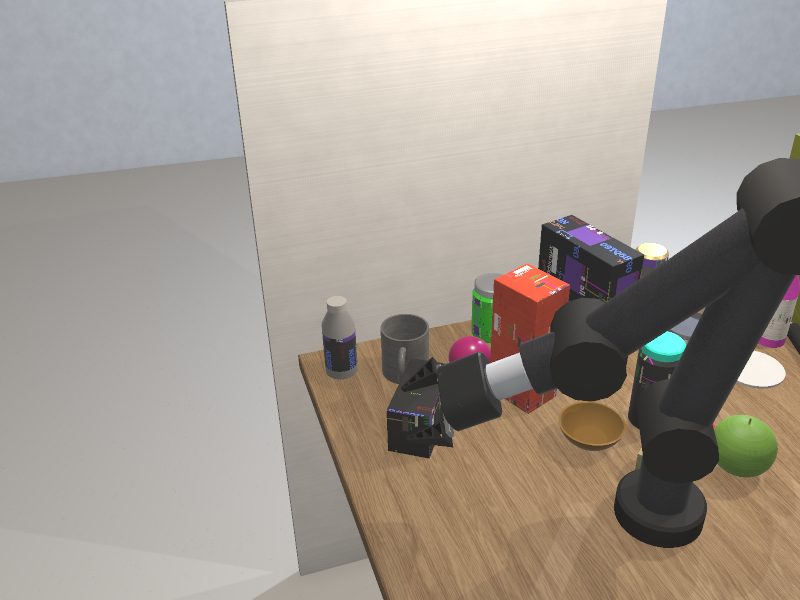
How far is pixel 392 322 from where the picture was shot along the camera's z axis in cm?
127.8

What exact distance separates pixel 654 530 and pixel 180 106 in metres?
3.77

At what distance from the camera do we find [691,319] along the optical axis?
1.33 meters

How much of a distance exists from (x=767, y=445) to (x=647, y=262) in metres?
0.38

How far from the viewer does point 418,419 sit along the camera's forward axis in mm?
1089

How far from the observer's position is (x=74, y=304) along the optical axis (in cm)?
319.1

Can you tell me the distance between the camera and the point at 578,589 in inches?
36.89

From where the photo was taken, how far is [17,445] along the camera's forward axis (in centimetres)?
251.1

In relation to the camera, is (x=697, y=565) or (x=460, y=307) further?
(x=460, y=307)

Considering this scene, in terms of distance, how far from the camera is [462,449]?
1137 millimetres

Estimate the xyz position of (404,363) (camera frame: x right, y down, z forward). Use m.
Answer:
(0.007, 0.094, 1.205)

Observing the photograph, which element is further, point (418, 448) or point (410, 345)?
point (410, 345)

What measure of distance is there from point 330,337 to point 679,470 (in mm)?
542

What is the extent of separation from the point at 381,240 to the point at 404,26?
0.42 metres

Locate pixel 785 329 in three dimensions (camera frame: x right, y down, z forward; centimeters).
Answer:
(61.7, 4.7, 130.5)

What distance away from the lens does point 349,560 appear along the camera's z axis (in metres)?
2.10

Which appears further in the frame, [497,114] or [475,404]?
[497,114]

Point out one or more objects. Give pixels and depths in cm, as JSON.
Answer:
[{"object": "box", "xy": [412, 414], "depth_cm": 108.8}, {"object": "bowl", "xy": [591, 425], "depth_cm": 116.6}]
